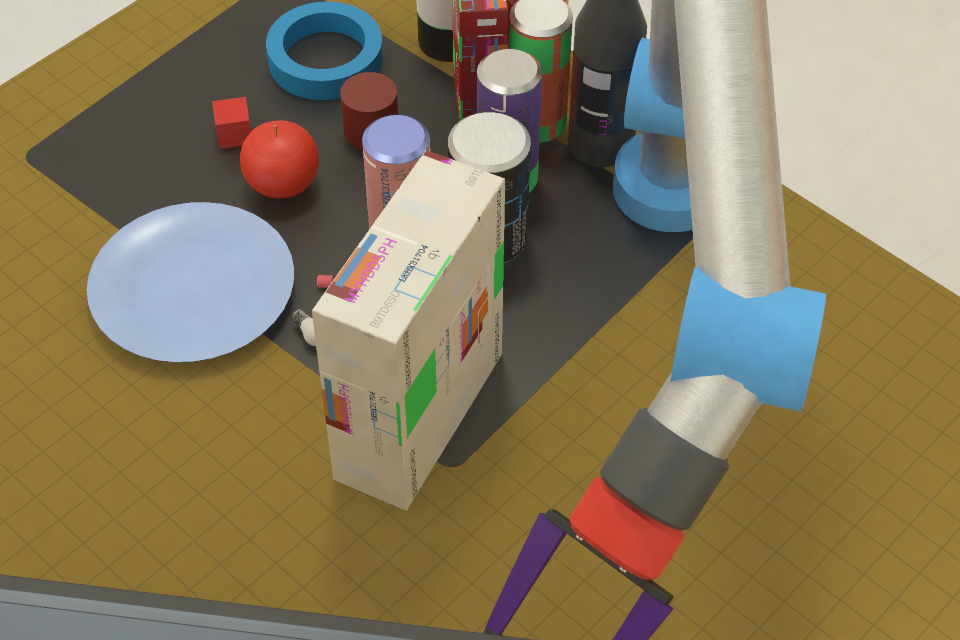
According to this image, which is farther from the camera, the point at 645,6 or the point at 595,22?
the point at 645,6

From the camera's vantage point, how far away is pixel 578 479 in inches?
49.77

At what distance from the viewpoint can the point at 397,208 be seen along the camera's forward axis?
45.39 inches

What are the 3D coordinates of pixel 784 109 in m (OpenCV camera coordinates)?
(0.520, -0.360, 2.832)

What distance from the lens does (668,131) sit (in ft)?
4.389

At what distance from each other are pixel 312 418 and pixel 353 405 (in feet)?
0.462

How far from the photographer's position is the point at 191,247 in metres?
1.400

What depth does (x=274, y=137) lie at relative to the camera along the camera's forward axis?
139.8 cm

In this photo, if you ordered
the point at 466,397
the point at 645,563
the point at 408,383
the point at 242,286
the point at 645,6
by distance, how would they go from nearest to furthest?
the point at 645,563, the point at 408,383, the point at 466,397, the point at 242,286, the point at 645,6

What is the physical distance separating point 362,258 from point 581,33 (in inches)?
13.62

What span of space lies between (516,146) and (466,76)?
5.36 inches

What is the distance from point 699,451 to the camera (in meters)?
0.997

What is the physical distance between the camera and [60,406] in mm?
1305

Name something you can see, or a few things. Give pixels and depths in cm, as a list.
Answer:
- box (412, 328): 110.1 cm
- plate (190, 282): 137.7 cm

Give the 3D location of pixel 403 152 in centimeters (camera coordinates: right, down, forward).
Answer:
(-5.9, -13.0, 128.9)

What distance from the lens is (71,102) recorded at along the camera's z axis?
1.512 meters

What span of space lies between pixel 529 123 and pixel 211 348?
318mm
